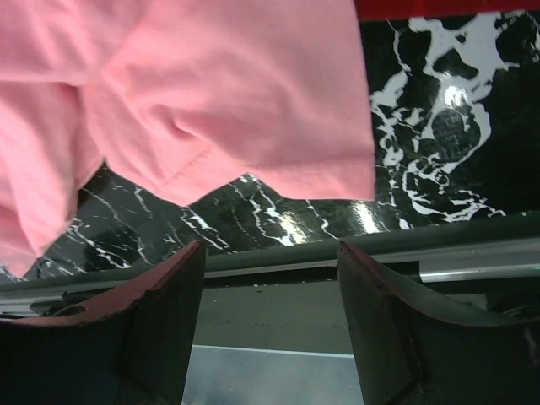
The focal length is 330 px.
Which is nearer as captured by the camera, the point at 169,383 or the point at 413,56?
the point at 169,383

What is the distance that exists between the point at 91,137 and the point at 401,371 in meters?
0.23

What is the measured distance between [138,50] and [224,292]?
23.1 centimetres

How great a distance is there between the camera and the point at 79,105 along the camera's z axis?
19.8 cm

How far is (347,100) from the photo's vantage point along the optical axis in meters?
0.15

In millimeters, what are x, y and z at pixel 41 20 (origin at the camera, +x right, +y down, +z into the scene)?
(-99, -79, 139)

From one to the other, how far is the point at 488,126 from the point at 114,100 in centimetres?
19.7

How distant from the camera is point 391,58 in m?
0.14

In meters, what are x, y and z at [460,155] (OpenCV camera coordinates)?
(0.090, -0.024, 0.159)

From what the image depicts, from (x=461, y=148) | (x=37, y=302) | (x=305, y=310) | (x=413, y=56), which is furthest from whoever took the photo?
(x=37, y=302)

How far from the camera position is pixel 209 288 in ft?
1.09

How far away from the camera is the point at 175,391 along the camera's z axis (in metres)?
0.11

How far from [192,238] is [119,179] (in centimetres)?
7.4

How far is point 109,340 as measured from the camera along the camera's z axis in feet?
0.21

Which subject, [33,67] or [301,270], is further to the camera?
[301,270]

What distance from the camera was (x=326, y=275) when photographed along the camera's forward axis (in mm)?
262

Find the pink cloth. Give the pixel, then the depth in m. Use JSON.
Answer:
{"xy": [212, 93], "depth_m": 0.171}

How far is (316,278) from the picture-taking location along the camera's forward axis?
0.27 meters
